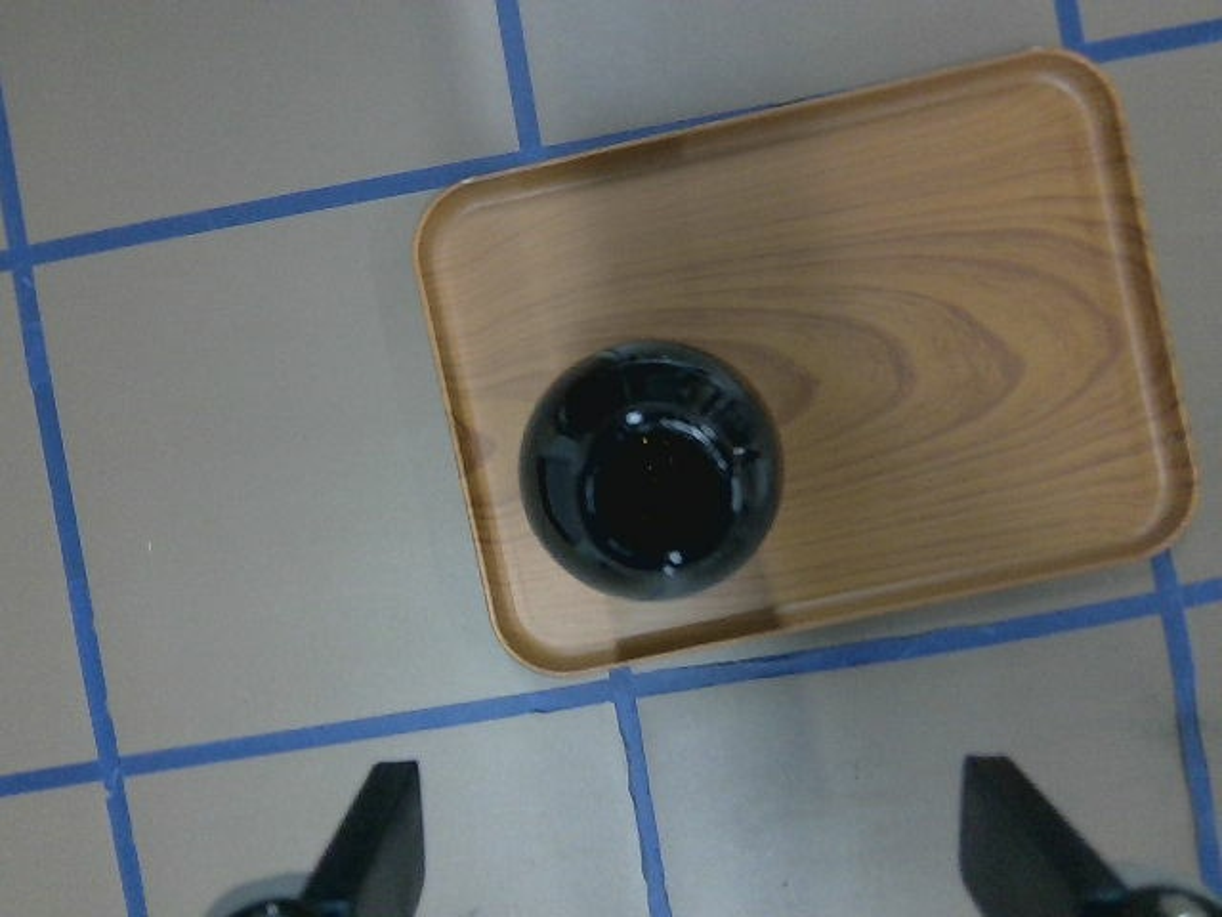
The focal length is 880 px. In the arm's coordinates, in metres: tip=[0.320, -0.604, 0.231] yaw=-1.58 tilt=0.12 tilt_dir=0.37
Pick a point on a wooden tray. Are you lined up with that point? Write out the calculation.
Wooden tray: at (913, 256)
Where the gripper would land: (668, 592)
Offset right in the image ≈ 0.109 m
Offset up in the image ≈ 0.149 m
Image right, in the arm's axes = (cos(yaw), sin(yaw)) = (cos(-1.58), sin(-1.58)) = (-0.009, -1.000)
Image up, in the arm's axes = (-sin(yaw), cos(yaw)) = (1.000, -0.009)
Move = offset right × image right + offset up × image up = 0.109 × (-0.009, -1.000) + 0.149 × (1.000, -0.009) = (0.148, -0.110) m
Goal = tip + move = (0.320, -0.604) + (0.148, -0.110) = (0.468, -0.714) m
Length of the move = √(0.148² + (-0.110)²) = 0.184 m
Lined up (within 0.02 m)? 0.184 ≥ 0.02, so no
